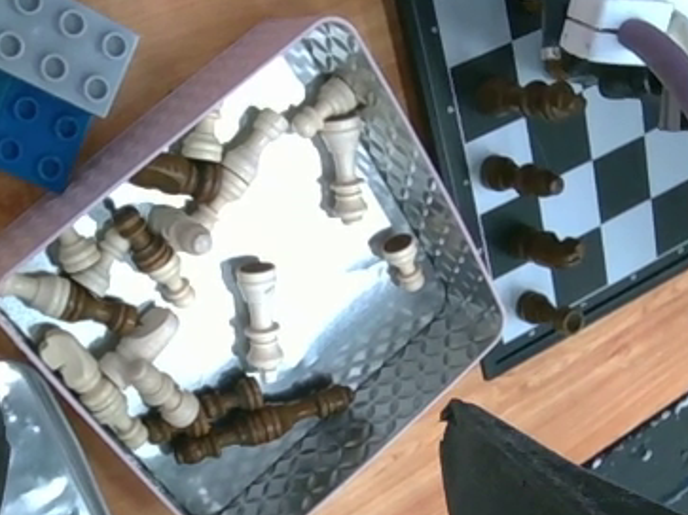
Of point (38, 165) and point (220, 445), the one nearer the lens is point (38, 165).
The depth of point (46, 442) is 0.331 m.
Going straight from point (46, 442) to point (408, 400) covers 0.167 m.
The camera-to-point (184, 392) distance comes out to 0.349 m.
